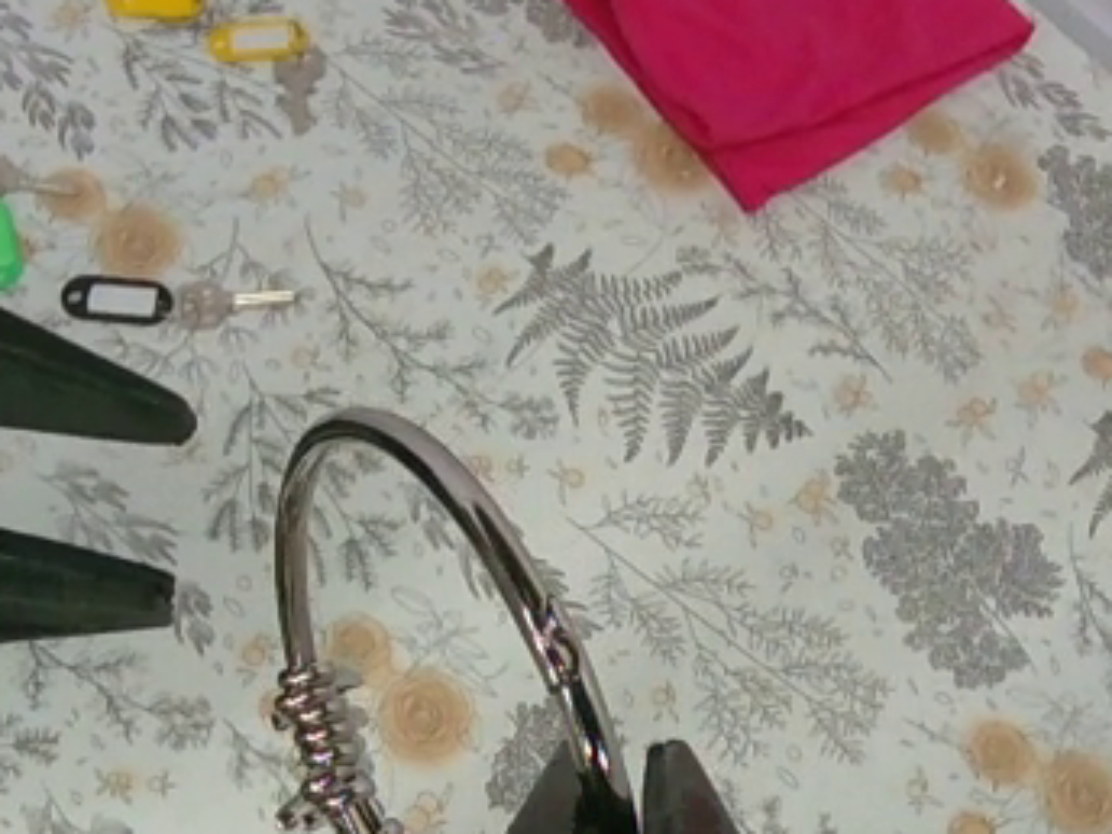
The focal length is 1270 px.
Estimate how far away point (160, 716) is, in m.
0.51
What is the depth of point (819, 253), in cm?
63.0
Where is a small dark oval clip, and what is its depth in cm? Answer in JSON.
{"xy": [130, 302], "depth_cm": 56.8}
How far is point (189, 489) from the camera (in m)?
0.55
